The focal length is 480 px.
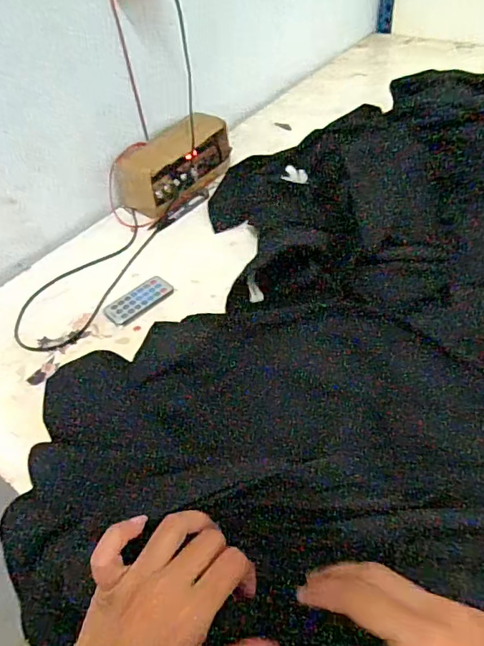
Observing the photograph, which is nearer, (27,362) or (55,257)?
(27,362)

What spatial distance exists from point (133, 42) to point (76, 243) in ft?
0.940

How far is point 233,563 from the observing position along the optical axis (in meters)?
0.303

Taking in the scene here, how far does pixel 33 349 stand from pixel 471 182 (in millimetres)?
548

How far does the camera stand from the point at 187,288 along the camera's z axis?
0.619 m

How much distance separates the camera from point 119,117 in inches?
27.25

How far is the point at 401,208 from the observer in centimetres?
56.9

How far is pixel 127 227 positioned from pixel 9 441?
1.139 ft

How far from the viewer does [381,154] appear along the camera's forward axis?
1.996 feet

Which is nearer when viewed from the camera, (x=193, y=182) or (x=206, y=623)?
(x=206, y=623)

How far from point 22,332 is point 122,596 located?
0.386 metres

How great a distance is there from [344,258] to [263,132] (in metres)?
0.421

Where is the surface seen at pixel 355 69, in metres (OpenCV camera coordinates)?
(0.239, -0.532, 1.014)

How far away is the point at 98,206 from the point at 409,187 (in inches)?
17.12

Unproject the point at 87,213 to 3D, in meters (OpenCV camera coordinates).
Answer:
(-0.226, -0.161, 0.706)

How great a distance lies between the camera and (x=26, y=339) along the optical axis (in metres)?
0.575

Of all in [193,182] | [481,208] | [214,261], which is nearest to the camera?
[481,208]

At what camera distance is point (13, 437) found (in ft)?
1.581

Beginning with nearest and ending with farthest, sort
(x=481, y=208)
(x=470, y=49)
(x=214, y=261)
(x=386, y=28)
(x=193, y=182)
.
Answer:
(x=481, y=208), (x=214, y=261), (x=193, y=182), (x=470, y=49), (x=386, y=28)

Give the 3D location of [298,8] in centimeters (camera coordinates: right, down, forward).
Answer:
(11.0, -61.5, 94.5)

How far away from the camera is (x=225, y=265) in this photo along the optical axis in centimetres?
64.6

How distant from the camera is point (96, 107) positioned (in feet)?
2.166

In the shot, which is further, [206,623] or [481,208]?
[481,208]
